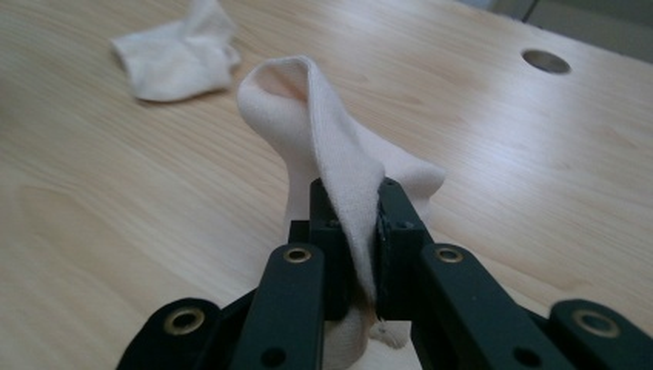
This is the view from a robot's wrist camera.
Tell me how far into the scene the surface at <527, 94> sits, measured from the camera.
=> Around 300 millimeters
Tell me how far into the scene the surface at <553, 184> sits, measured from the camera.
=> Around 227 millimeters
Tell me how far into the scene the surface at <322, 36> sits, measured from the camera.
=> Around 326 millimeters
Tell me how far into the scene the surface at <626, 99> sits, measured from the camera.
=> Around 316 millimeters
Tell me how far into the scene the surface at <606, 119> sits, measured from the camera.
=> Around 288 millimeters
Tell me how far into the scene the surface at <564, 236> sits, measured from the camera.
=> Around 199 millimeters
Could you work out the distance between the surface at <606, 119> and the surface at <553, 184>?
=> Around 120 millimeters
